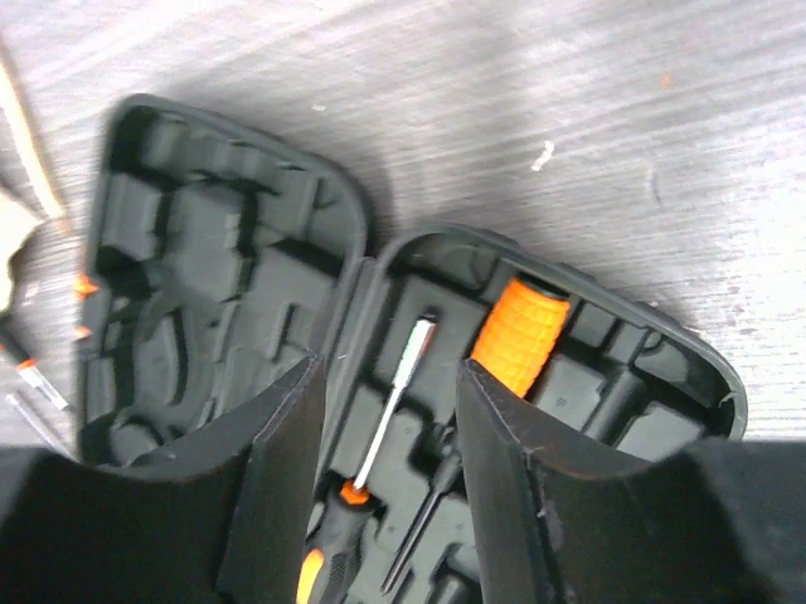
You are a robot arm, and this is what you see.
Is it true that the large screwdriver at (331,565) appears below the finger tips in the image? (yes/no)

Yes.

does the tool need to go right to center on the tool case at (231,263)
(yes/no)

No.

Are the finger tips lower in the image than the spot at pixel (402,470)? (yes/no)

No.

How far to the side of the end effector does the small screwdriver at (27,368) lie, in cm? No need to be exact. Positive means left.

27

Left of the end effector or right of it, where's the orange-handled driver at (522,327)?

right

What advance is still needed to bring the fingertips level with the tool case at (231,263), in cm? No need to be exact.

8

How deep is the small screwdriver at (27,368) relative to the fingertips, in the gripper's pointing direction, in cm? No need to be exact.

11

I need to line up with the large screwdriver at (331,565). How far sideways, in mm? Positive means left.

31

